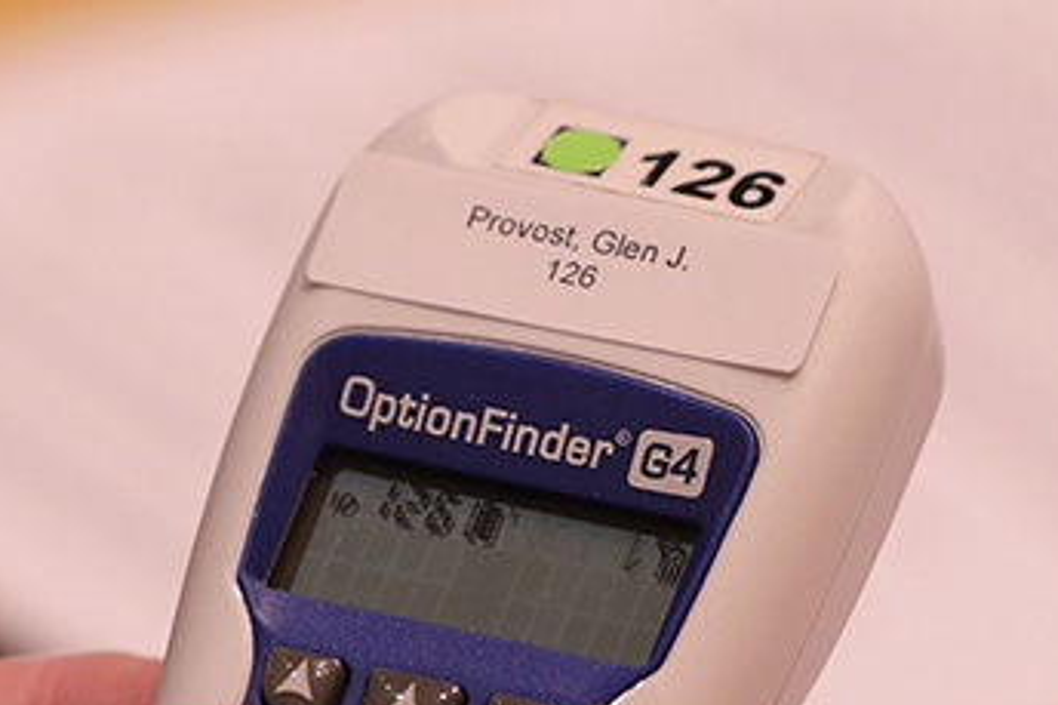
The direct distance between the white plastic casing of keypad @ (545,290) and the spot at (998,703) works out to 6.8 inches.
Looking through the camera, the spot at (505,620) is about 17.0 inches away.
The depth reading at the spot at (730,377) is 16.5 inches.
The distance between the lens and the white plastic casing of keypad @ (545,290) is 16.9 inches.
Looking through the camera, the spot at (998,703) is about 23.0 inches away.
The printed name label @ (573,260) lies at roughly 16.9 inches from the camera.
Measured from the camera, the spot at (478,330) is 17.0 inches away.
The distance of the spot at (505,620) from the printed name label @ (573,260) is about 1.4 inches.
